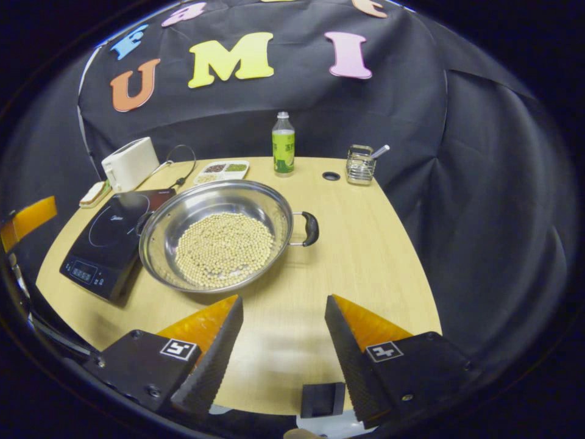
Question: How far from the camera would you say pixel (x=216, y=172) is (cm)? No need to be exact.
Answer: 57 cm

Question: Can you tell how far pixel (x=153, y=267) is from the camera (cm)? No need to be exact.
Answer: 23 cm

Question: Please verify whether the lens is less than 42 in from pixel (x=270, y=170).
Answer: Yes

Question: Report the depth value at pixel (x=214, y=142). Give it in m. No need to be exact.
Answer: 0.74 m

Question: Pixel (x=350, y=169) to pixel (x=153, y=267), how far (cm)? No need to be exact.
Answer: 54 cm

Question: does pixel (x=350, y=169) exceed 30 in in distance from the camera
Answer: No

